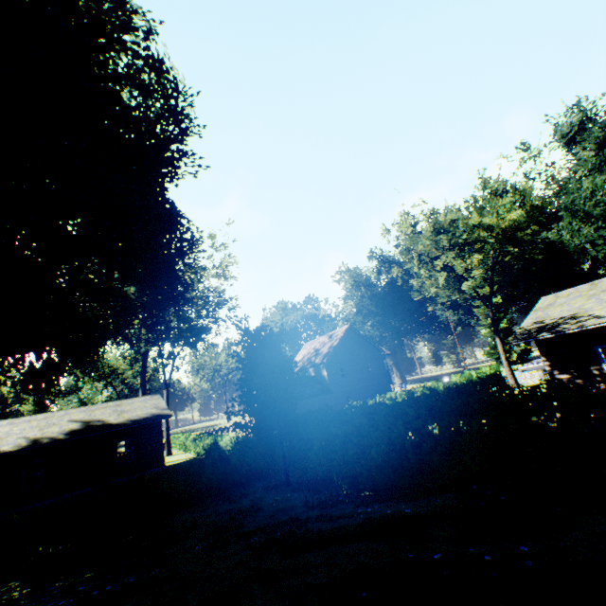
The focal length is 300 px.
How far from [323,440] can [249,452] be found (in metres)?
5.97

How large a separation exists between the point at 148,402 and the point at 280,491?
55.7 ft

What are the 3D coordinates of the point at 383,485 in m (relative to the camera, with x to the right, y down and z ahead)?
(2.76, 6.28, 10.44)

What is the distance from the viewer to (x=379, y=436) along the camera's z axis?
1095cm

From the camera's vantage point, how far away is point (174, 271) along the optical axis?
19.8m

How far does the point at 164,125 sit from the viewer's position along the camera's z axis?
565 inches

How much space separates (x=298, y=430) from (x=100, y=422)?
52.1 ft

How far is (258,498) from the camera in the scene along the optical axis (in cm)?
1414

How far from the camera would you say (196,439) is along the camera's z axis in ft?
107

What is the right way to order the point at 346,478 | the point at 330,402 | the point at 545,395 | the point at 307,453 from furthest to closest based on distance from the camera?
the point at 330,402
the point at 307,453
the point at 346,478
the point at 545,395

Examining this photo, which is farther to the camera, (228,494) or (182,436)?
(182,436)

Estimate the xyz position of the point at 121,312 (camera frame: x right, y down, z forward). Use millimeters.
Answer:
(-14138, 775, 23625)

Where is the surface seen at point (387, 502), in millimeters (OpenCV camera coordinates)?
(2725, 6409, 9742)

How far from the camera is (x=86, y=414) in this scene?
23.8 metres

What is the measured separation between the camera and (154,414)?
23422 mm

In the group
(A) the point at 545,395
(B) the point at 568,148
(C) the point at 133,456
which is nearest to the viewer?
(A) the point at 545,395

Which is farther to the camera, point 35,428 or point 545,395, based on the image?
point 35,428

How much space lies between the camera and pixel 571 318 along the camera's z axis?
45.3ft

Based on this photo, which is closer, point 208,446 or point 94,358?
point 94,358

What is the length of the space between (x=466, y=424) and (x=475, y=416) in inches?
18.4

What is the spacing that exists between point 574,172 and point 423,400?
61.4 meters

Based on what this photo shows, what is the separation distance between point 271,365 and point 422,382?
6857 cm

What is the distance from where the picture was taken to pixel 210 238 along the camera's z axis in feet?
113
